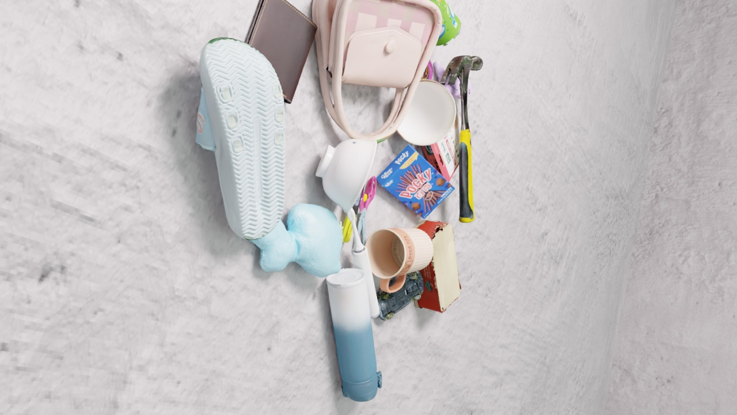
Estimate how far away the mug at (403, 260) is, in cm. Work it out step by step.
Edges: (369, 256), (433, 256)
Real size across the view ≈ 11.2 cm
Size in the image = 433 - 369 = 64 px
Focal length ≈ 530 px
Depth = focal length · real size / size in the image = 530 · 11.2 / 64 = 92.8 cm
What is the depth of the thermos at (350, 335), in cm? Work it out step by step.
Edges: (344, 268), (364, 401)
Real size across the view ≈ 21.9 cm
Size in the image = √((364 - 344)² + (401 - 268)²) = 134 px
Depth = focal length · real size / size in the image = 530 · 21.9 / 134 = 86.6 cm
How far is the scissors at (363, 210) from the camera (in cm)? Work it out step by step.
Edges: (374, 176), (361, 241)
Real size across the view ≈ 11.3 cm
Size in the image = √((374 - 361)² + (241 - 176)²) = 66 px
Depth = focal length · real size / size in the image = 530 · 11.3 / 66 = 90.7 cm
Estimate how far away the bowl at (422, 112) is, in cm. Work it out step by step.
Edges: (442, 84), (413, 144)
Real size across the view ≈ 11.9 cm
Size in the image = √((442 - 413)² + (144 - 84)²) = 67 px
Depth = focal length · real size / size in the image = 530 · 11.9 / 67 = 94.1 cm
